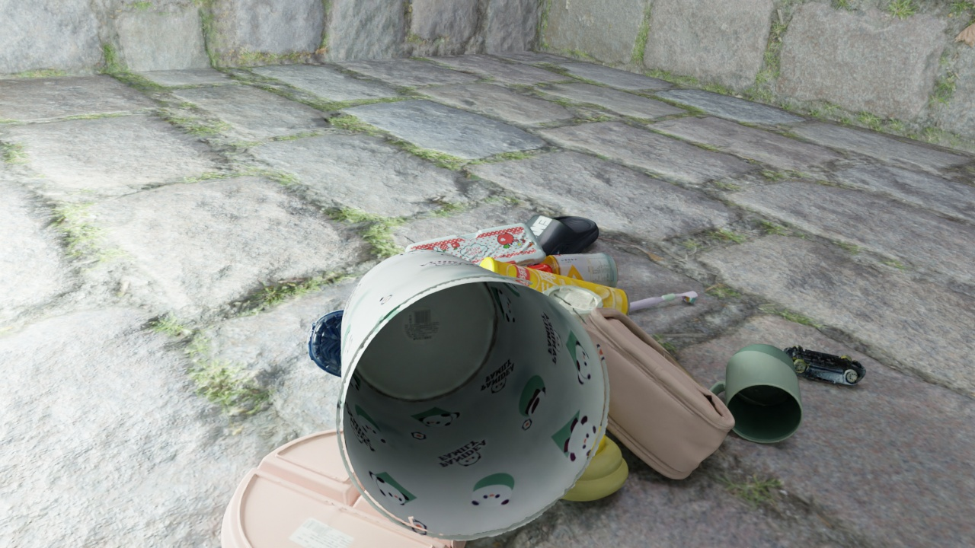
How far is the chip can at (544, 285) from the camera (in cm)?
96.6
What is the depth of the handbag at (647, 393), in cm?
82.3
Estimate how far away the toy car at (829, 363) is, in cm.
94.8
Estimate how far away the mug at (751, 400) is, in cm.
84.8
